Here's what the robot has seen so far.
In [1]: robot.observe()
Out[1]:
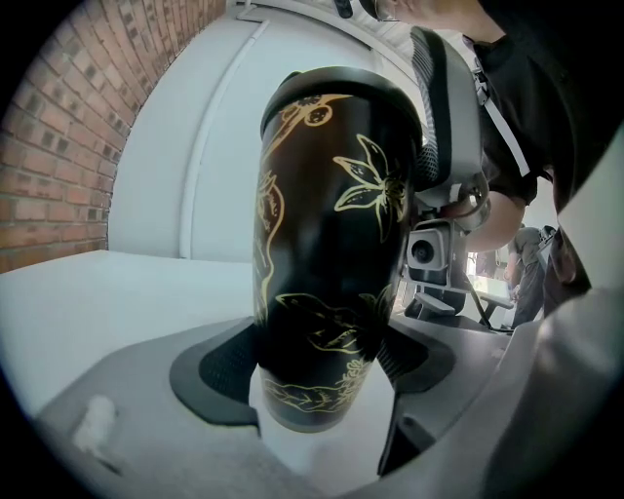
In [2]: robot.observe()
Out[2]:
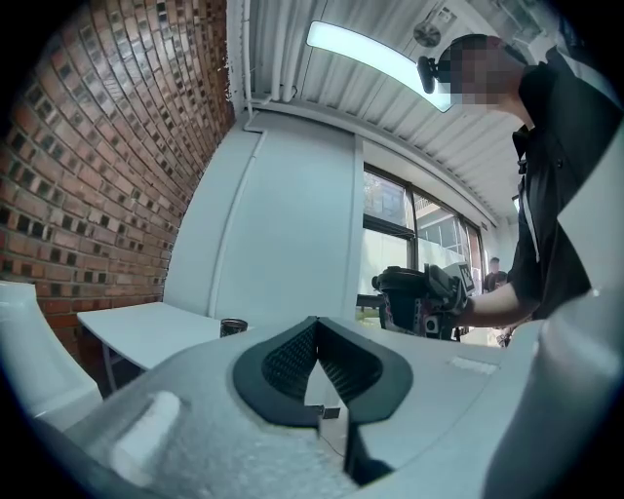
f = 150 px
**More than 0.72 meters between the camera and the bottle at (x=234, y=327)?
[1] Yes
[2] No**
2

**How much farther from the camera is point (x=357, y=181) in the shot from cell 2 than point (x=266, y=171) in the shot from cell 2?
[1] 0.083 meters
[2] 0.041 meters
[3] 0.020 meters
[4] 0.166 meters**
4

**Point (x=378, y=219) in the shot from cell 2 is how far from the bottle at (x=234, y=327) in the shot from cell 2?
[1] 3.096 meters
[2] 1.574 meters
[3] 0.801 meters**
2

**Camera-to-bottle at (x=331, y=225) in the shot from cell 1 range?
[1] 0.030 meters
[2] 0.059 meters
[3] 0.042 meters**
2

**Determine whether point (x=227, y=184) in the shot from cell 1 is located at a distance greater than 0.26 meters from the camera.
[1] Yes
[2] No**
1

